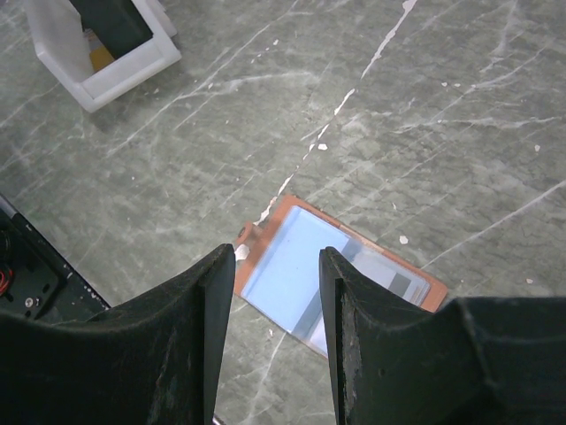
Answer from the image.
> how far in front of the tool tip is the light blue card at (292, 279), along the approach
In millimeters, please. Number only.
62
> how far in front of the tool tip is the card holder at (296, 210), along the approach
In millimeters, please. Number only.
118
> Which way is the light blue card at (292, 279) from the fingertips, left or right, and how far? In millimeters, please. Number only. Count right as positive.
5
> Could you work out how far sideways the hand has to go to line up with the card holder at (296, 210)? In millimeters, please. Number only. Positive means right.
9
